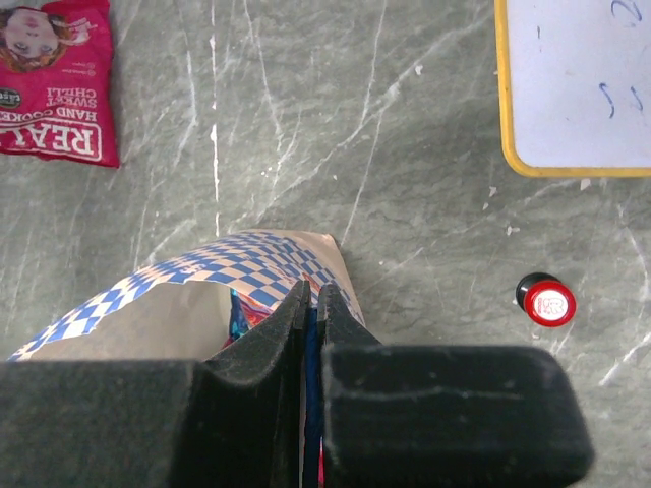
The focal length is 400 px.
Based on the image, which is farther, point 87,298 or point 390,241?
point 87,298

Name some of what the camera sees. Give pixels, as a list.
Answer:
- bag (234, 266)

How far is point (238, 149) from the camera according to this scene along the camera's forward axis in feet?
1.620

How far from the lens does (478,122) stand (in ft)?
1.279

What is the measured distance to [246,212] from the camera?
488mm

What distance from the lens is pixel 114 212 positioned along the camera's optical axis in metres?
0.573

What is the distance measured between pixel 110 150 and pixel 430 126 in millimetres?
440

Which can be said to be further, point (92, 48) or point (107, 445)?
point (92, 48)

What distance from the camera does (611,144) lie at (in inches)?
10.43

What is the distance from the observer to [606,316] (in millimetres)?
348

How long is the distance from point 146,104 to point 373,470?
616 millimetres

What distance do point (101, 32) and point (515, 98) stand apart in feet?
1.899

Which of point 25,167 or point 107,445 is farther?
point 25,167

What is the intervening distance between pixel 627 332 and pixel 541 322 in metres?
0.105

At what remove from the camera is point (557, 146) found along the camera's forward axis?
0.842 ft

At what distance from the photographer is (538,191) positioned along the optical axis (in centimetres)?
36.9

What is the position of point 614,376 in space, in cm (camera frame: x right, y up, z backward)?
(24.6, -11.8, -34.5)

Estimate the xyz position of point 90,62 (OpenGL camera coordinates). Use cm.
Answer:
(-33.6, 24.7, -54.7)
